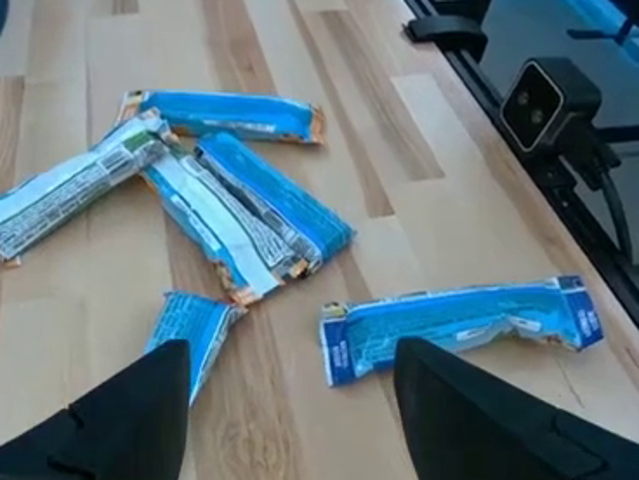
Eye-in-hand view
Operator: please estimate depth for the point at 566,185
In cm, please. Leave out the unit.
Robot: 37.3
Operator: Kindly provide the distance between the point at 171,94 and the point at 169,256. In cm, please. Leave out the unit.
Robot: 12.6
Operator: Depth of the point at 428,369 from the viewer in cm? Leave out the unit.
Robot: 9.2
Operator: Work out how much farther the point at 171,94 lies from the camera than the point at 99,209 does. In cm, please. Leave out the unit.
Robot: 5.3
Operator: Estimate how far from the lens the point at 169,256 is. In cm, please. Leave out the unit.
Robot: 29.9
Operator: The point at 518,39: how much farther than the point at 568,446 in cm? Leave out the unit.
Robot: 218.9
